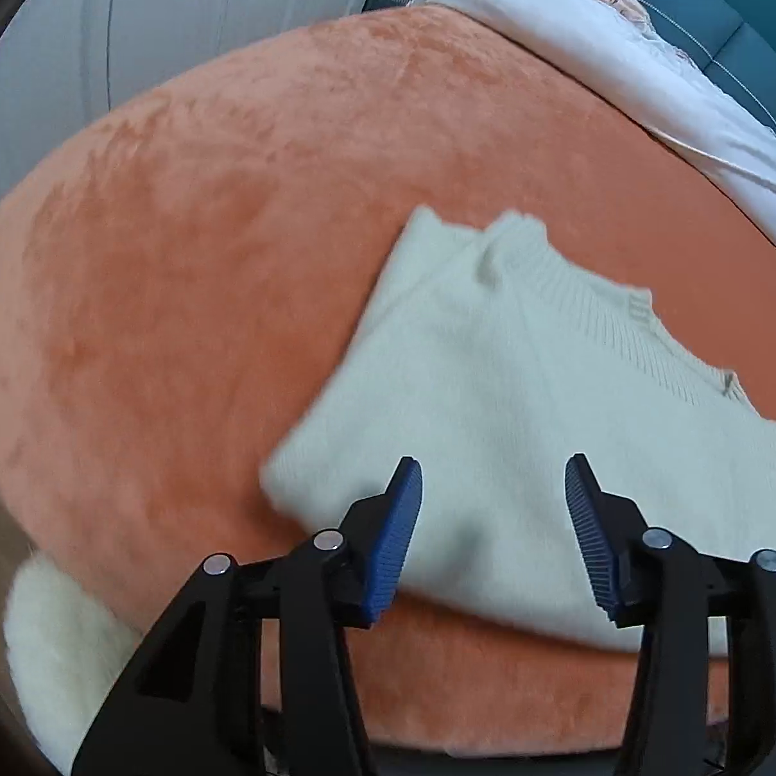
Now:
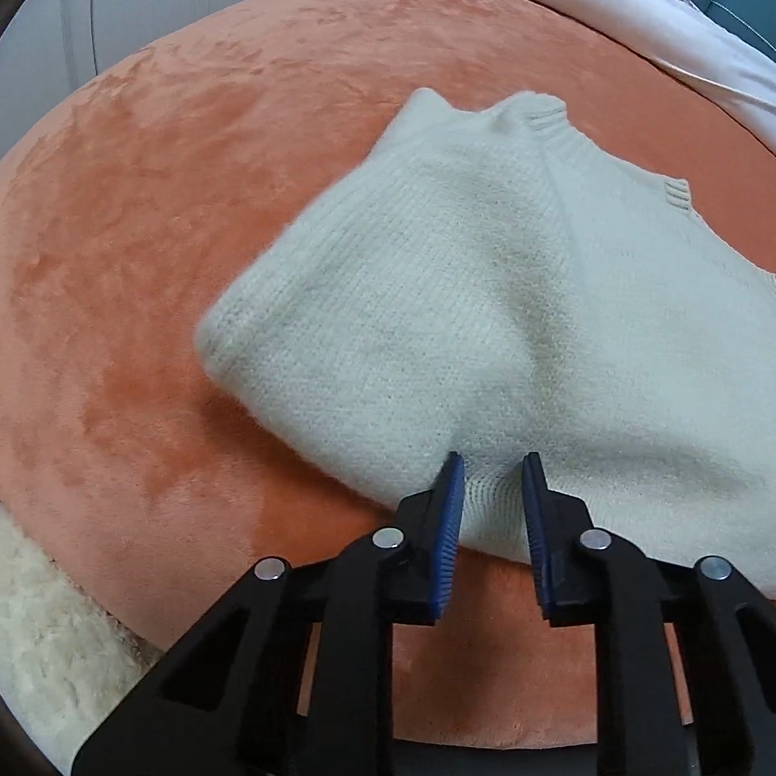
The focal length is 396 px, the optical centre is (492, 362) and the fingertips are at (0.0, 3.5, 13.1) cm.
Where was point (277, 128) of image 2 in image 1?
[292, 239]
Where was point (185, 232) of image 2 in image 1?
[217, 351]
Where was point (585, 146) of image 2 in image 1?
[560, 273]
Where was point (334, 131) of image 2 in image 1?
[343, 249]
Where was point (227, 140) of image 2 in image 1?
[247, 247]
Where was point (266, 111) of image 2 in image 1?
[281, 216]
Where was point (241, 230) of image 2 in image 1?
[268, 357]
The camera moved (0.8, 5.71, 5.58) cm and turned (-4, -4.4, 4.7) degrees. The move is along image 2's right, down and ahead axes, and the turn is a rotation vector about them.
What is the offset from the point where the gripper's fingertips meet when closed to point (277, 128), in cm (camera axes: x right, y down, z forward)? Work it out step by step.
Same point in image 1: (292, 239)
Lens distortion: too large to triangulate
Depth by eye ≈ 19.3 cm
Right of the camera ≈ -13.7 cm
Down from the camera ≈ -15.0 cm
Offset = (right, down, depth) − fingertips = (-13.7, -15.0, 19.3) − (0.0, 3.5, 13.1) = (-13.7, -18.5, 6.2) cm
Between the fingers? no
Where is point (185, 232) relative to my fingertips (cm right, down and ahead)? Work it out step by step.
Same point in image 1: (217, 351)
Lens distortion: too large to triangulate
Depth by eye ≈ 14.5 cm
Right of the camera ≈ -15.3 cm
Down from the camera ≈ -6.5 cm
Offset = (right, down, depth) − fingertips = (-15.3, -6.5, 14.5) − (0.0, 3.5, 13.1) = (-15.3, -10.0, 1.4) cm
Between the fingers? no
